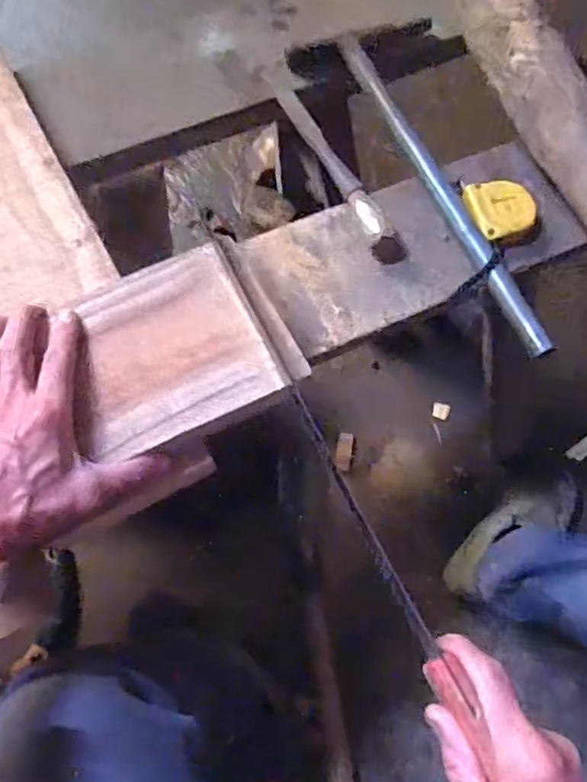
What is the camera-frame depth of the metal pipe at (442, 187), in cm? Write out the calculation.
Edges: (343, 36), (545, 354)
Real span parallel to the image plane ≈ 35.1 cm
Span in the image = sqrt((545 - 343)^2 + (354 - 36)^2) = 377 px
Focal length ≈ 600 px
Depth = focal length * real span / span in the image = 600 * 35.1 / 377 = 55.9 cm
